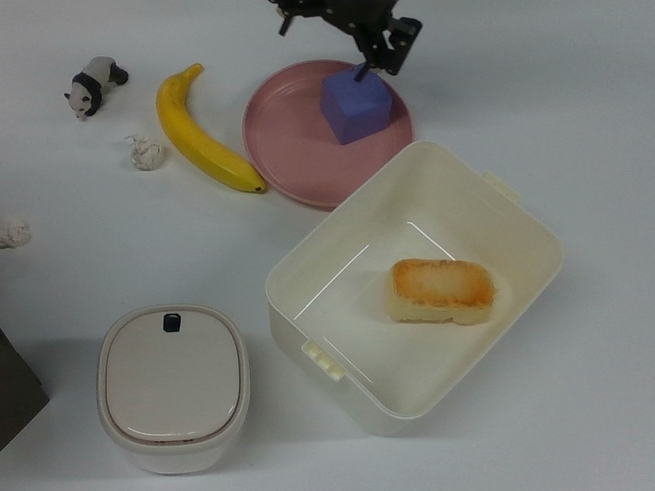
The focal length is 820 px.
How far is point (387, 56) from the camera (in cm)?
80.8
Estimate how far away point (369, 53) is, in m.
0.80
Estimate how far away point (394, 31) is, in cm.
76.6
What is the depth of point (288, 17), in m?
0.82
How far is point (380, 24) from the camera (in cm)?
75.9
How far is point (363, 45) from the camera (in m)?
0.79
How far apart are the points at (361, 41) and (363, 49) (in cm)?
1.2
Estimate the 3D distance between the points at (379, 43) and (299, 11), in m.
0.09
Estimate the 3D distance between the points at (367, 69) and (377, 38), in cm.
4.2
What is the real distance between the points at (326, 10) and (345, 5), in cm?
4.9
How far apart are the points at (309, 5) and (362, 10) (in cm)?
7.8
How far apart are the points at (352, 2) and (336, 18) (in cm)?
7.2
